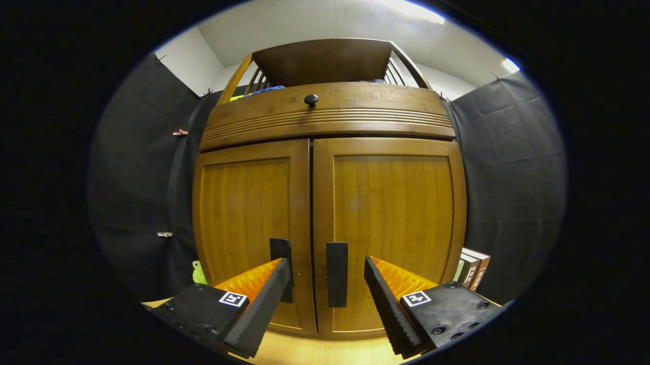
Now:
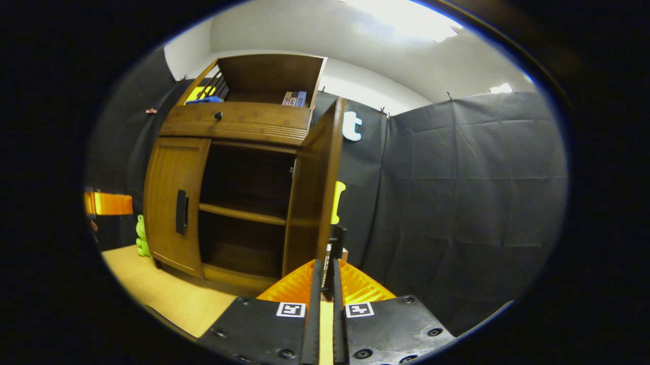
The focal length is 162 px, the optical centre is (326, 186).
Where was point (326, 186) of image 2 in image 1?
moved
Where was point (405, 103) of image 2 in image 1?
[452, 88]
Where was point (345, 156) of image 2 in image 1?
hidden
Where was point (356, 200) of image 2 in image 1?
hidden
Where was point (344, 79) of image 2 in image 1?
hidden
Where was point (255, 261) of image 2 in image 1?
hidden
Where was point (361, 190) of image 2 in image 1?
hidden
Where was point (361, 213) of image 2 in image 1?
hidden
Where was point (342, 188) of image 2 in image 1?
hidden
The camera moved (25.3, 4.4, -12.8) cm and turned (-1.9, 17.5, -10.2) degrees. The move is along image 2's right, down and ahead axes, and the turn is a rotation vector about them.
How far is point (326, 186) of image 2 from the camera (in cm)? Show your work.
Same point in image 1: it moved, so can't triangulate
Depth by eye ≈ 15.4 cm
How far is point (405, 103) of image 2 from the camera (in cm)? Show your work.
Same point in image 1: (452, 88)
Lens distortion: too large to triangulate
Depth by eye ≈ 161.0 cm
